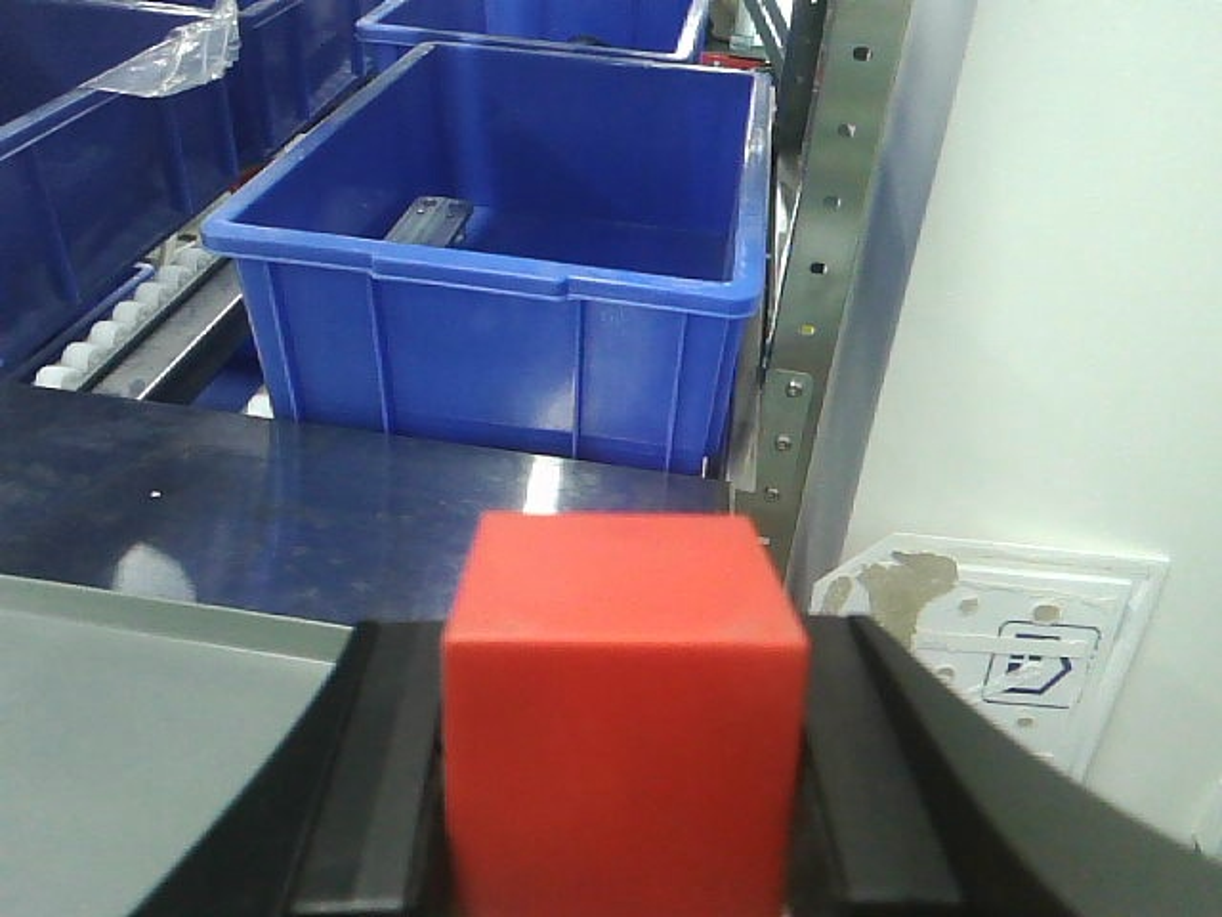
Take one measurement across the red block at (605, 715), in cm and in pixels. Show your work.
Physical size ≈ 3.2 cm
Opposite edges: (443, 715), (800, 715)
Size in the image = 800 − 443 = 357 px
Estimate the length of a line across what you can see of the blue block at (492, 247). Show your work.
Physical size ≈ 35.1 cm
Opposite edges: (213, 216), (762, 278)
Size in the image = √((762 − 213)² + (278 − 216)²) = 552 px
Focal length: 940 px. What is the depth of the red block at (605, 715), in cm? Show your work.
Depth = focal length × physical size / size in the image = 940 × 3.2 / 357 = 8.4 cm
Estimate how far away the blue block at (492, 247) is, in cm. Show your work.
Depth = focal length × physical size / size in the image = 940 × 35.1 / 552 = 59.8 cm
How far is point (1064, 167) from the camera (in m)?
0.724
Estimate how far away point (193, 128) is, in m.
0.905
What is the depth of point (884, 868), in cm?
7.5
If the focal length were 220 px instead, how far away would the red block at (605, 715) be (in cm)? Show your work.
Depth = focal length × physical size / size in the image = 220 × 3.2 / 357 = 2.0 cm
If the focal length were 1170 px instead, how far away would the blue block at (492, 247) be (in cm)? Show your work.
Depth = focal length × physical size / size in the image = 1170 × 35.1 / 552 = 74.4 cm
